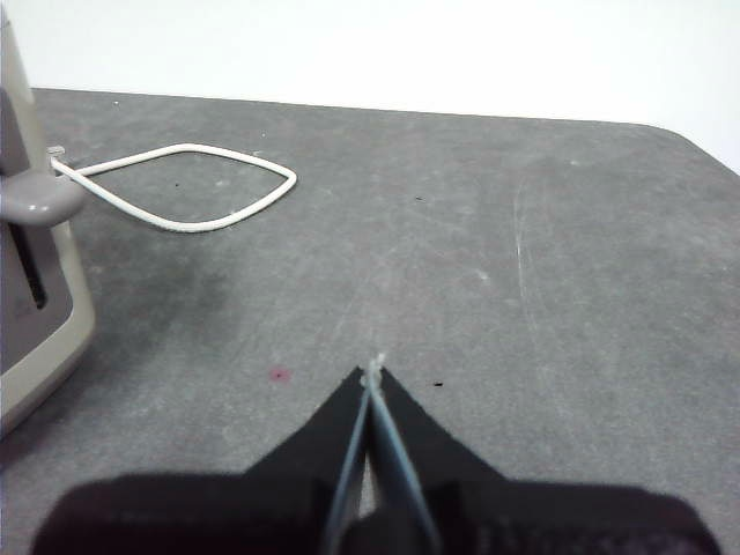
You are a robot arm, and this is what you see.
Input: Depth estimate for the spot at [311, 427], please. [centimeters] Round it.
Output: Looks like 9cm.
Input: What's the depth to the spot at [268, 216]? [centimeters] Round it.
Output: 45cm.
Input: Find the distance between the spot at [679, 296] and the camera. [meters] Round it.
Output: 0.38m or so.
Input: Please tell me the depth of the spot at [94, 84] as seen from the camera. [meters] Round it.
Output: Looks like 0.71m.
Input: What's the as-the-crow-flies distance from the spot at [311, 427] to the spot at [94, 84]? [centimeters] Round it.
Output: ~78cm
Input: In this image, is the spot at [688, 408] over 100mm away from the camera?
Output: yes
